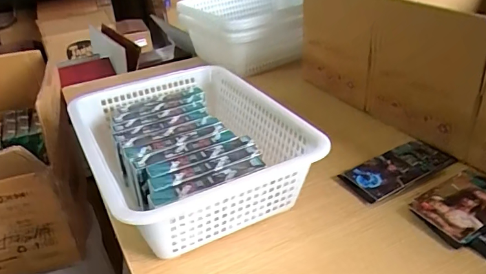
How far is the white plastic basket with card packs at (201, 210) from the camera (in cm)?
60.9
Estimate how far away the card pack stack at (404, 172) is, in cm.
60.4
